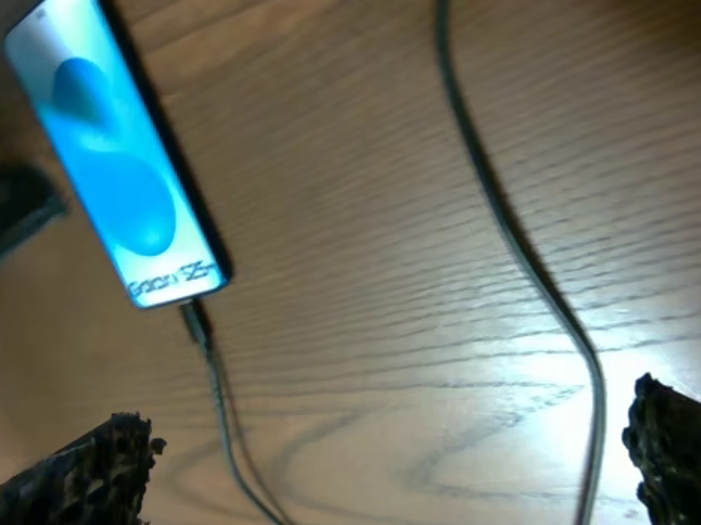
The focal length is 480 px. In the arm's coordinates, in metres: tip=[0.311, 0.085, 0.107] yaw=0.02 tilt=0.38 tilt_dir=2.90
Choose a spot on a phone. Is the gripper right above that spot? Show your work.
Phone: pixel (67, 45)
Going straight down, the gripper lands at: (476, 262)
Gap right in the picture ≈ -0.195 m
Gap up in the picture ≈ 0.088 m
Picture right, in the arm's axes = (cos(yaw), sin(yaw)) = (cos(0.02), sin(0.02)) = (1.000, 0.020)
Picture up, in the arm's axes = (-sin(yaw), cos(yaw)) = (-0.020, 1.000)
Move = gap right * picture right + gap up * picture up = -0.195 * (1.000, 0.020) + 0.088 * (-0.020, 1.000) = (-0.197, 0.084) m
Goal = tip + move = (0.311, 0.085) + (-0.197, 0.084) = (0.114, 0.169) m
Length of the move = sqrt((-0.197)^2 + 0.084^2) = 0.214 m
Lined up (within 0.02 m)? 0.214 >= 0.02, so no
